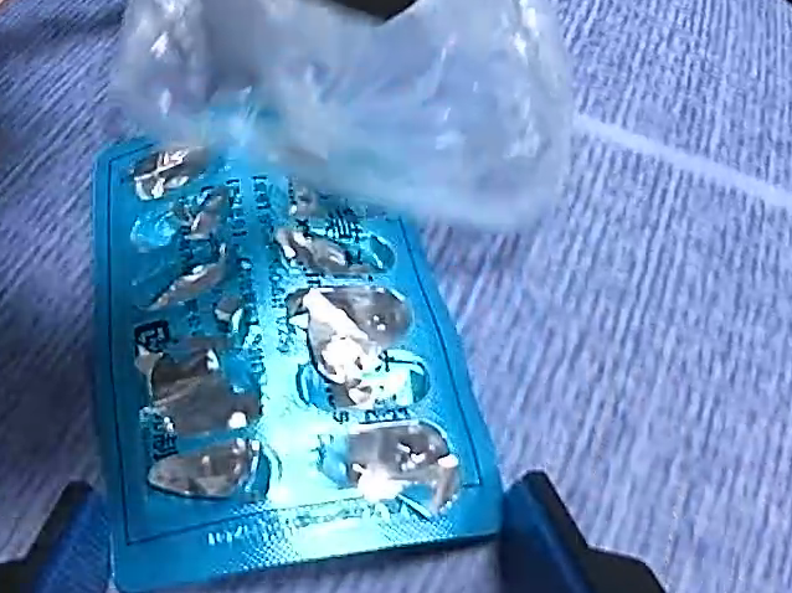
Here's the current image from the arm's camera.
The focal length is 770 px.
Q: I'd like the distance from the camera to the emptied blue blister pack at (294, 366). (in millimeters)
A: I'd say 121 millimeters.
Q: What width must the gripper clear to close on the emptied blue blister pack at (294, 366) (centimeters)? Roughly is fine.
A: My estimate is 6 centimeters.
